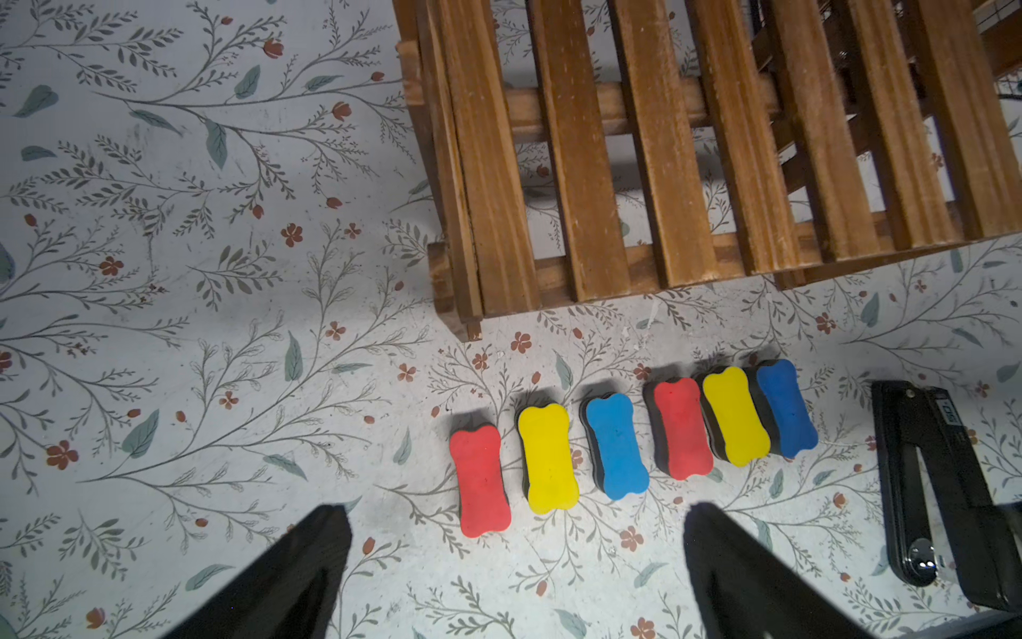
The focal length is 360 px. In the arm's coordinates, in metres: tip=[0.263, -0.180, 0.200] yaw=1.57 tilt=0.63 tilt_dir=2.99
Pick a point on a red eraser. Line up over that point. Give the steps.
Red eraser: pixel (474, 444)
Going straight down, the gripper lands at: (484, 431)
Gap right in the picture: about -0.008 m
Gap up in the picture: about -0.009 m
Picture right, in the arm's axes = (cos(yaw), sin(yaw)) = (cos(1.57), sin(1.57)) = (0.001, 1.000)
Picture up, in the arm's axes = (-sin(yaw), cos(yaw)) = (-1.000, 0.001)
Move = gap right * picture right + gap up * picture up = -0.008 * (0.001, 1.000) + (-0.009) * (-1.000, 0.001) = (0.009, -0.008) m
Goal = tip + move = (0.263, -0.180) + (0.009, -0.008) = (0.272, -0.188) m
Length of the move = sqrt(0.009^2 + (-0.008)^2) = 0.012 m
Lined up before moving (within 0.02 m)? 0.012 < 0.02, so yes
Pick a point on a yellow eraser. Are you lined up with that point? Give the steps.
Yellow eraser: pixel (551, 486)
Going straight down, the gripper lands at: (484, 431)
Gap right in the picture: about 0.049 m
Gap up in the picture: about -0.037 m
Picture right, in the arm's axes = (cos(yaw), sin(yaw)) = (cos(1.57), sin(1.57)) = (0.001, 1.000)
Picture up, in the arm's axes = (-sin(yaw), cos(yaw)) = (-1.000, 0.001)
Move = gap right * picture right + gap up * picture up = 0.049 * (0.001, 1.000) + (-0.037) * (-1.000, 0.001) = (0.037, 0.049) m
Goal = tip + move = (0.263, -0.180) + (0.037, 0.049) = (0.300, -0.131) m
Length of the move = sqrt(0.037^2 + 0.049^2) = 0.061 m
Lined up (within 0.02 m)? 0.061 >= 0.02, so no
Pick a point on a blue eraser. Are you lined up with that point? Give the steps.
Blue eraser: pixel (623, 475)
Going straight down, the gripper lands at: (484, 431)
Gap right in the picture: about 0.103 m
Gap up in the picture: about -0.031 m
Picture right, in the arm's axes = (cos(yaw), sin(yaw)) = (cos(1.57), sin(1.57)) = (0.001, 1.000)
Picture up, in the arm's axes = (-sin(yaw), cos(yaw)) = (-1.000, 0.001)
Move = gap right * picture right + gap up * picture up = 0.103 * (0.001, 1.000) + (-0.031) * (-1.000, 0.001) = (0.031, 0.103) m
Goal = tip + move = (0.263, -0.180) + (0.031, 0.103) = (0.294, -0.077) m
Length of the move = sqrt(0.031^2 + 0.103^2) = 0.108 m
Lined up (within 0.02 m)? 0.108 >= 0.02, so no
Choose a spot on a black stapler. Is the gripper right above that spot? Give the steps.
Black stapler: pixel (917, 418)
Going straight down, the gripper lands at: (484, 431)
Gap right in the picture: about 0.346 m
Gap up in the picture: about 0.006 m
Picture right, in the arm's axes = (cos(yaw), sin(yaw)) = (cos(1.57), sin(1.57)) = (0.001, 1.000)
Picture up, in the arm's axes = (-sin(yaw), cos(yaw)) = (-1.000, 0.001)
Move = gap right * picture right + gap up * picture up = 0.346 * (0.001, 1.000) + 0.006 * (-1.000, 0.001) = (-0.006, 0.346) m
Goal = tip + move = (0.263, -0.180) + (-0.006, 0.346) = (0.257, 0.166) m
Length of the move = sqrt((-0.006)^2 + 0.346^2) = 0.346 m
Lined up (within 0.02 m)? 0.346 >= 0.02, so no
